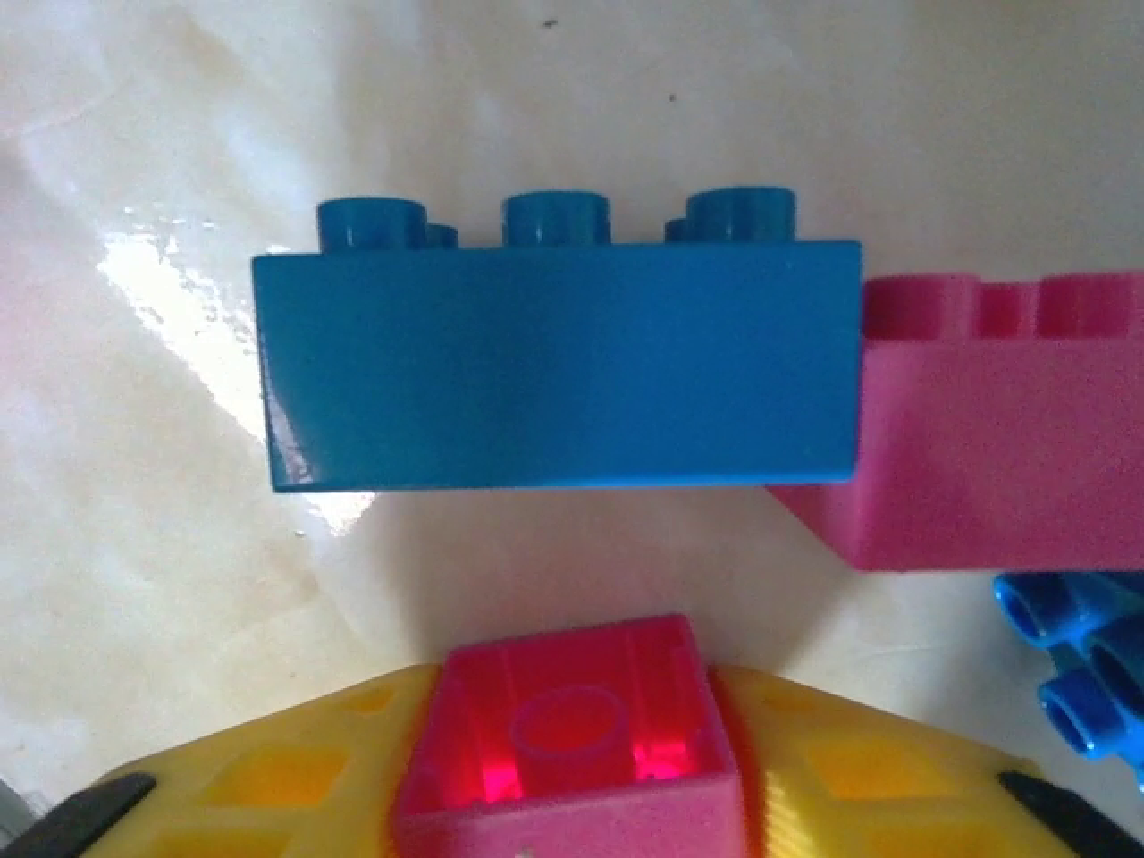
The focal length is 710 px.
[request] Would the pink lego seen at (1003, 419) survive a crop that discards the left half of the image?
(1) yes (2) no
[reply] (1)
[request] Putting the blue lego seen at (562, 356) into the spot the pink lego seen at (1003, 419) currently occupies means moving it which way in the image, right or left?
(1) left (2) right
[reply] (2)
